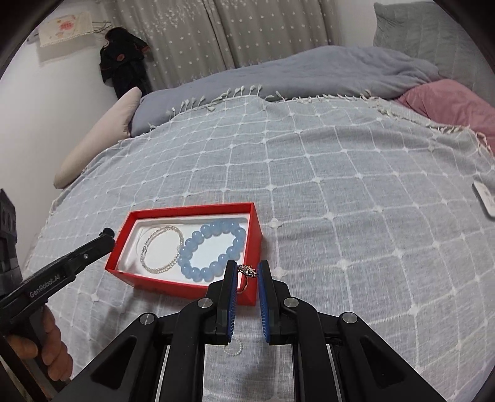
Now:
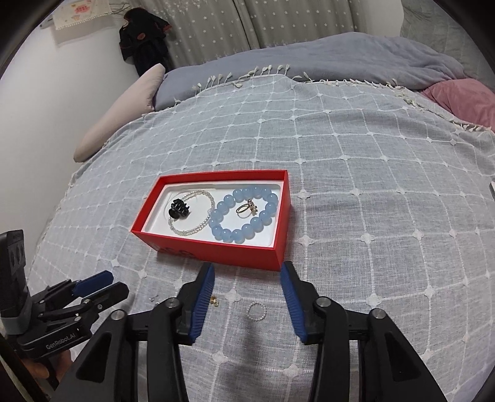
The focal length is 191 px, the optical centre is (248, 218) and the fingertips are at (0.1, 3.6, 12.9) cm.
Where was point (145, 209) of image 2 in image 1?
[118, 245]
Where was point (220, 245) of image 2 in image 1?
[189, 284]
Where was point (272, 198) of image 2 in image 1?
[239, 232]
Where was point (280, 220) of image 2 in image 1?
[247, 256]
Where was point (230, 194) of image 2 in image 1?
[198, 230]
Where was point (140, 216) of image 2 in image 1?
[113, 253]
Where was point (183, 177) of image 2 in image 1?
[153, 212]
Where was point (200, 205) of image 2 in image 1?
[169, 242]
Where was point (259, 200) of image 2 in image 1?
[227, 235]
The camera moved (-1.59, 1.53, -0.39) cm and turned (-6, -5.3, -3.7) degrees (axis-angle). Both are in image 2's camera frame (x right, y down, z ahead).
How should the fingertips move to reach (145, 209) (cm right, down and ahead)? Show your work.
In image 1: (118, 245)
Lens distortion: too large to triangulate
Estimated depth ≈ 22.6 cm
Right of the camera ≈ -13.5 cm
Down from the camera ≈ -1.2 cm
Offset = (right, down, depth) - fingertips = (-13.5, -1.2, 22.6) - (0.1, 3.6, 12.9) = (-13.6, -4.8, 9.7) cm
Would closing now pinch that exact spot? no
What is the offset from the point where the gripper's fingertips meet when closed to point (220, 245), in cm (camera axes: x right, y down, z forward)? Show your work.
In image 1: (189, 284)
Lens distortion: too large to triangulate
Estimated depth ≈ 16.2 cm
Right of the camera = (x - centre x) × depth / focal length = (220 - 248) × 16.2 / 191 = -2.4 cm
Down from the camera = (y - centre y) × depth / focal length = (245 - 218) × 16.2 / 191 = 2.3 cm
Offset = (right, down, depth) - fingertips = (-2.4, 2.3, 16.2) - (0.1, 3.6, 12.9) = (-2.5, -1.3, 3.3) cm
Would closing now pinch that exact spot? no
